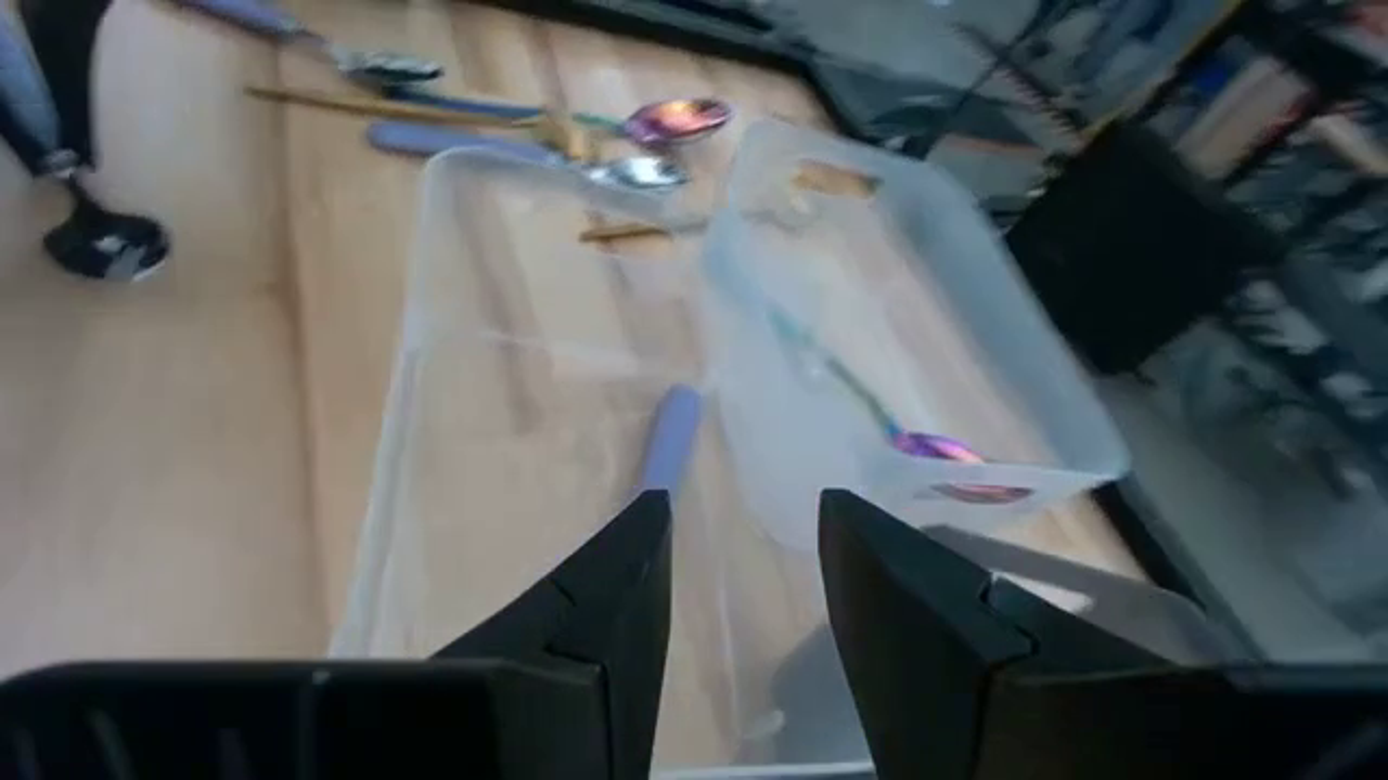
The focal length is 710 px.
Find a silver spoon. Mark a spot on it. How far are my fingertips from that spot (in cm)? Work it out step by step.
Where the fingertips would meet: at (758, 513), depth ≈ 10.9 cm
Silver spoon: at (643, 172), depth ≈ 40.4 cm
Ahead = object depth - fingertip depth = 40.4 - 10.9 = 29.5 cm
Right of the fingertips ≈ -3.7 cm
Down from the fingertips ≈ -14.5 cm
Total distance = √(ahead² + right² + down²) = √(29.5² + (-3.7)² + (-14.5)²) = 33.1 cm
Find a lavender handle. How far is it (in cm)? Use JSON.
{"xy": [682, 404], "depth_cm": 31.0}
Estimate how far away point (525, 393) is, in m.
0.288
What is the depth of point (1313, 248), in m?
2.275
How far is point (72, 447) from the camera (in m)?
0.209
